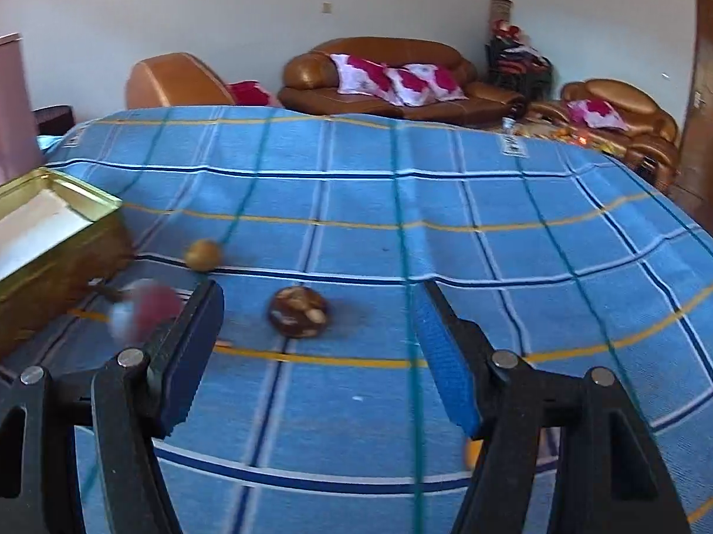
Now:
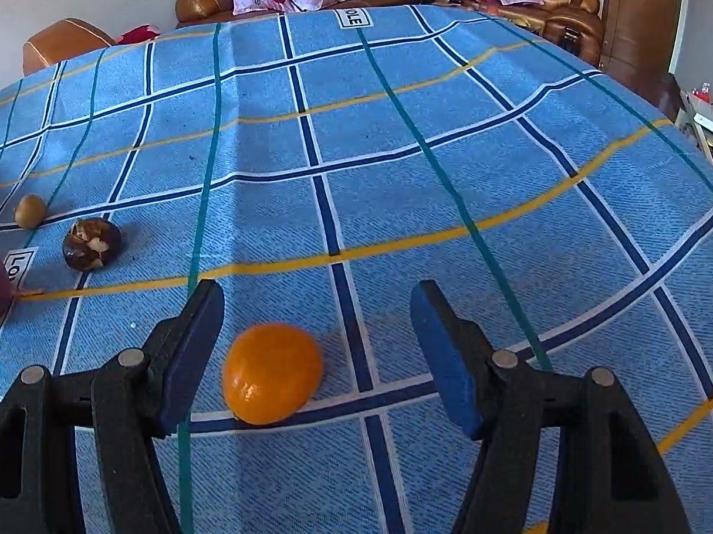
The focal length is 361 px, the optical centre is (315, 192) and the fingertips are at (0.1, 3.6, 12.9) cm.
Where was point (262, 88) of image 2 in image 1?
[438, 196]
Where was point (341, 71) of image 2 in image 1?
[503, 195]
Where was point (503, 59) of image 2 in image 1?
[630, 208]
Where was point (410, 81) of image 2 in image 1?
[559, 216]
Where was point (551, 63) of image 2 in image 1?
[665, 215]
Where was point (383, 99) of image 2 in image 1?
[539, 229]
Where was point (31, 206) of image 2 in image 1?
[208, 250]
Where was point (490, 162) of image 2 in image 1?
[622, 295]
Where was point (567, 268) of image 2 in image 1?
[668, 379]
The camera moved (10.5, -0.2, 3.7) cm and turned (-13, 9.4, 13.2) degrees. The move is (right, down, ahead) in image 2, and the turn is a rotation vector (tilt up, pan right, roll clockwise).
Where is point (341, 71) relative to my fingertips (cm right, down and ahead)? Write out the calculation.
Match in image 1: (503, 195)
Lens distortion: too large to triangulate
Estimated depth ≈ 32.8 cm
Right of the camera ≈ 2.4 cm
Down from the camera ≈ -11.5 cm
Offset = (right, down, depth) − fingertips = (2.4, -11.5, 32.8) − (0.1, 3.6, 12.9) = (2.3, -15.1, 19.9) cm
If I closed now, would that point be between the fingertips? no
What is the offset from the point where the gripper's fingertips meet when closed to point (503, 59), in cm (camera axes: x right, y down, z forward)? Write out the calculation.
Match in image 1: (630, 208)
Lens distortion: too large to triangulate
Estimated depth ≈ 26.8 cm
Right of the camera ≈ 16.3 cm
Down from the camera ≈ -11.6 cm
Offset = (right, down, depth) − fingertips = (16.3, -11.6, 26.8) − (0.1, 3.6, 12.9) = (16.2, -15.2, 13.9) cm
If I closed now, would that point be between the fingertips? no
